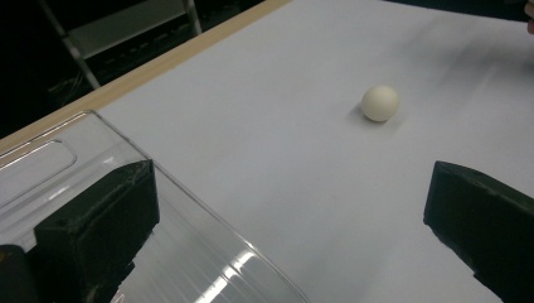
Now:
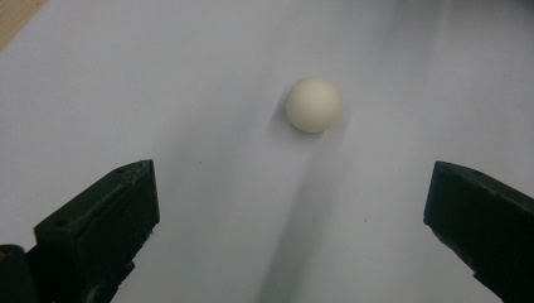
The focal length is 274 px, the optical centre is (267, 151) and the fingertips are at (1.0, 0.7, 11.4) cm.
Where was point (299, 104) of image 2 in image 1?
[370, 99]
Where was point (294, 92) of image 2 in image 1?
[367, 93]
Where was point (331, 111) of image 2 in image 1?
[392, 104]
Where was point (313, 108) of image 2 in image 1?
[379, 101]
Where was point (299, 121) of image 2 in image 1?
[369, 111]
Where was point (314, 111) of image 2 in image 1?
[380, 102]
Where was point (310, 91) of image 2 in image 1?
[378, 90]
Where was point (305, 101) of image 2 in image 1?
[374, 97]
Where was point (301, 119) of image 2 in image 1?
[371, 108]
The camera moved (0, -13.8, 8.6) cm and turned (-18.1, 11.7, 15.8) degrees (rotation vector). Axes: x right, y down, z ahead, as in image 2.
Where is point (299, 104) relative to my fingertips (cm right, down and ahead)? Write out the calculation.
In image 1: (370, 99)
Lens distortion: small
With the camera's turn undone = (370, 99) rotated by (18.1, -11.7, -15.8) degrees = (288, -15)
Disparity in y = -15 - 104 = -119 px
Pixels from centre = -15 - 151 = -166 px
Depth = (focal length · move down - pixels from centre · move ahead) / disparity = (274 · (-13.8) - (-166) · 8.6) / (-119) = (-3781.2 - (-1427.6)) / (-119) = -2353.6 / (-119) = 19.8 cm
Right of the camera = (x - centre x) · depth / focal length = (299 - 267) · 19.8 / 274 = 2.3 cm
Down from the camera = (y - centre y) · depth / focal length = (104 - 151) · 19.8 / 274 = -3.4 cm
Offset = (right, down, depth) - fingertips = (2.3, -3.4, 19.8) - (1.0, 0.7, 11.4) = (1.3, -4.1, 8.4) cm
Is that point where the fingertips would close? no
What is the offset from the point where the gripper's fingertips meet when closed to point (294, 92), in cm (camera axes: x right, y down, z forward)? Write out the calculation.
In image 1: (367, 93)
Lens distortion: small
With the camera's turn undone = (367, 93) rotated by (18.1, -11.7, -15.8) degrees = (283, -22)
Disparity in y = -22 - 92 = -114 px
Pixels from centre = -22 - 151 = -173 px
Depth = (focal length · move down - pixels from centre · move ahead) / disparity = (274 · (-13.8) - (-173) · 8.6) / (-114) = (-3781.2 - (-1487.8)) / (-114) = -2293.4 / (-114) = 20.1 cm
Right of the camera = (x - centre x) · depth / focal length = (294 - 267) · 20.1 / 274 = 2.0 cm
Down from the camera = (y - centre y) · depth / focal length = (92 - 151) · 20.1 / 274 = -4.3 cm
Offset = (right, down, depth) - fingertips = (2.0, -4.3, 20.1) - (1.0, 0.7, 11.4) = (1.0, -5.0, 8.7) cm
Is that point where the fingertips would close? no
